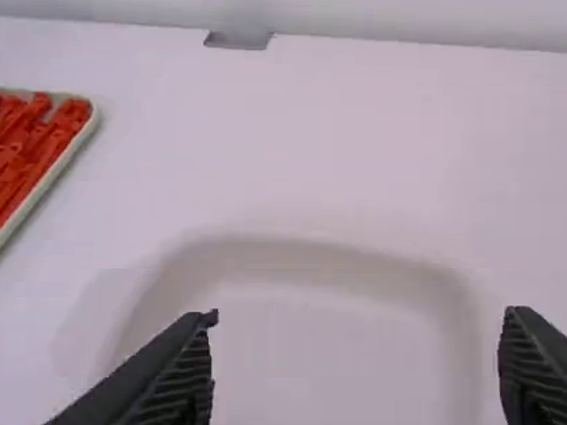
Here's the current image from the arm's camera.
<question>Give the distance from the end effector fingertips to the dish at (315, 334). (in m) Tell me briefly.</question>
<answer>Distance is 0.224 metres.</answer>
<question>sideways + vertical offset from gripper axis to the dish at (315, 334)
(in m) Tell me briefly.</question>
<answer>Shift 0.025 metres left and 0.158 metres down.</answer>
